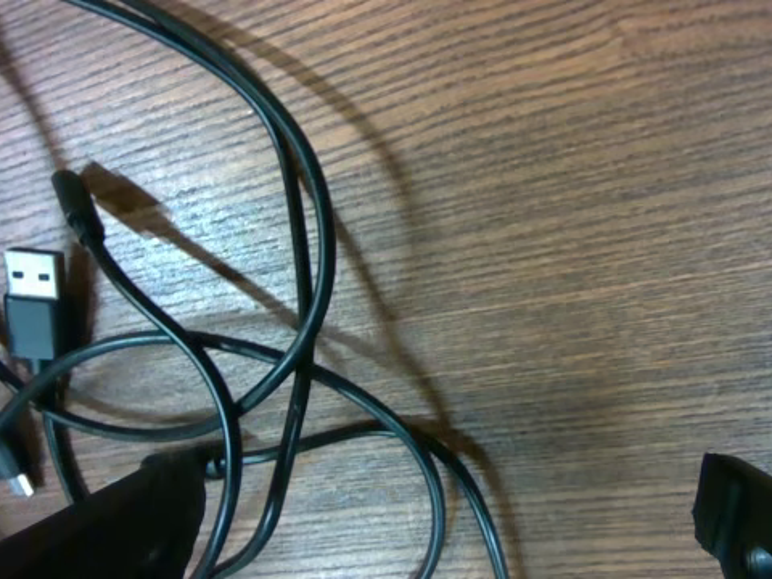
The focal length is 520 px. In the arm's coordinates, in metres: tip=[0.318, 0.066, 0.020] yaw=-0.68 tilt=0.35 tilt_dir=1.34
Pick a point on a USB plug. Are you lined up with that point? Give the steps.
USB plug: pixel (37, 298)
Going straight down, the gripper lands at: (478, 418)
Gap right in the image ≈ -0.116 m
Gap up in the image ≈ 0.027 m
Image right, in the arm's axes = (cos(yaw), sin(yaw)) = (cos(-0.68), sin(-0.68)) = (0.778, -0.629)
Image up, in the arm's axes = (-sin(yaw), cos(yaw)) = (0.629, 0.778)
Move = gap right · image right + gap up · image up = -0.116 · (0.778, -0.629) + 0.027 · (0.629, 0.778) = (-0.073, 0.094) m
New position = tip + move = (0.318, 0.066) + (-0.073, 0.094) = (0.245, 0.160) m
Length of the move = √((-0.073)² + 0.094²) = 0.119 m
Lined up (within 0.02 m)? 0.119 ≥ 0.02, so no
